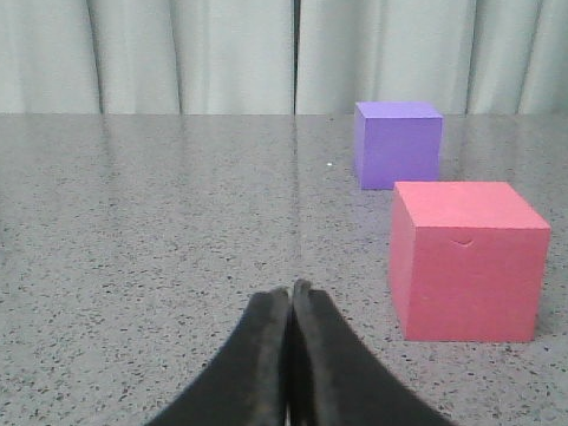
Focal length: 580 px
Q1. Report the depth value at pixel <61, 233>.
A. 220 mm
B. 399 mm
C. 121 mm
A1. B. 399 mm

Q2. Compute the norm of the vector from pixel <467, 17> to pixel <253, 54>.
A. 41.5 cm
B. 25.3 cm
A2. B. 25.3 cm

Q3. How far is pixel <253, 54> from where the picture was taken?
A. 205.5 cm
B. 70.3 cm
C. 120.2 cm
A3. B. 70.3 cm

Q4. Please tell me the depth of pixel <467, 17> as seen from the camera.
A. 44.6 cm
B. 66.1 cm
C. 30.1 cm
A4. B. 66.1 cm

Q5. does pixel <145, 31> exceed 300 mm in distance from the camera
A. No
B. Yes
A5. B. Yes

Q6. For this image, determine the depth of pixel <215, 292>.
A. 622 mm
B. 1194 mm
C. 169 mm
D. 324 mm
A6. D. 324 mm

